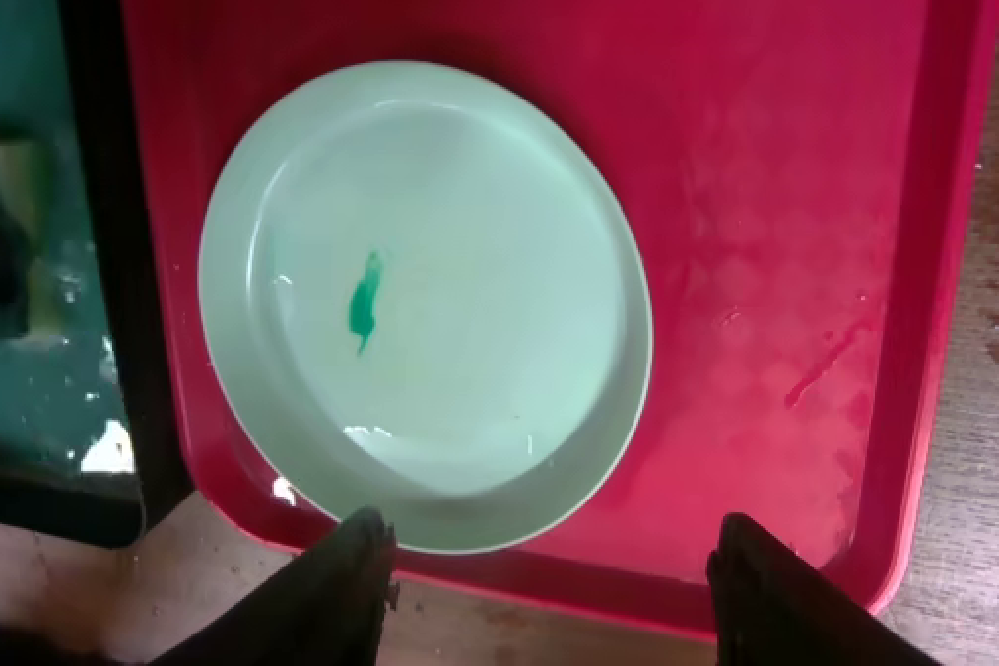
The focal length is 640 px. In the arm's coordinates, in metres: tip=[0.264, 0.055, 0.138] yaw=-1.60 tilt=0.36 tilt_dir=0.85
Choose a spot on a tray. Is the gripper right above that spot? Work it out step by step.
Tray: pixel (771, 194)
Going straight down, the gripper lands at: (661, 327)
Offset right in the picture: about 0.035 m
Offset up in the picture: about 0.048 m
Picture right, in the arm's axes = (cos(yaw), sin(yaw)) = (cos(-1.60), sin(-1.60)) = (-0.029, -1.000)
Picture up, in the arm's axes = (-sin(yaw), cos(yaw)) = (1.000, -0.029)
Move = offset right * picture right + offset up * picture up = 0.035 * (-0.029, -1.000) + 0.048 * (1.000, -0.029) = (0.047, -0.036) m
New position = tip + move = (0.264, 0.055) + (0.047, -0.036) = (0.311, 0.019) m
Distance to move = sqrt(0.047^2 + (-0.036)^2) = 0.059 m
Lined up (within 0.02 m)? 0.059 >= 0.02, so no
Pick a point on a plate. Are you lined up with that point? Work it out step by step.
Plate: pixel (426, 300)
Going straight down, the gripper lands at: (661, 327)
Offset right in the picture: about -0.093 m
Offset up in the picture: about 0.004 m
Picture right, in the arm's axes = (cos(yaw), sin(yaw)) = (cos(-1.60), sin(-1.60)) = (-0.029, -1.000)
Picture up, in the arm's axes = (-sin(yaw), cos(yaw)) = (1.000, -0.029)
Move = offset right * picture right + offset up * picture up = -0.093 * (-0.029, -1.000) + 0.004 * (1.000, -0.029) = (0.007, 0.093) m
New position = tip + move = (0.264, 0.055) + (0.007, 0.093) = (0.271, 0.148) m
Distance to move = sqrt(0.007^2 + 0.093^2) = 0.093 m
Lined up (within 0.02 m)? 0.093 >= 0.02, so no
